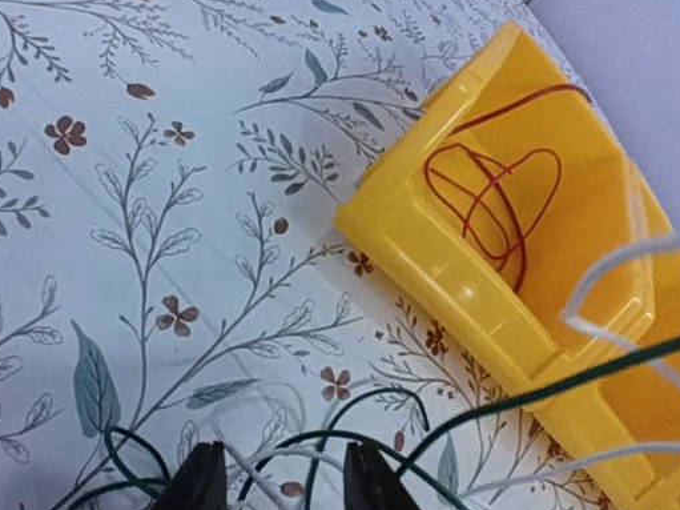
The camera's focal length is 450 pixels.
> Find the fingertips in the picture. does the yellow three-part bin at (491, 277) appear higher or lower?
higher
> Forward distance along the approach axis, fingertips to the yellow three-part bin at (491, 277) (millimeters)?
73
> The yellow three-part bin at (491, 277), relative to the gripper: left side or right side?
right
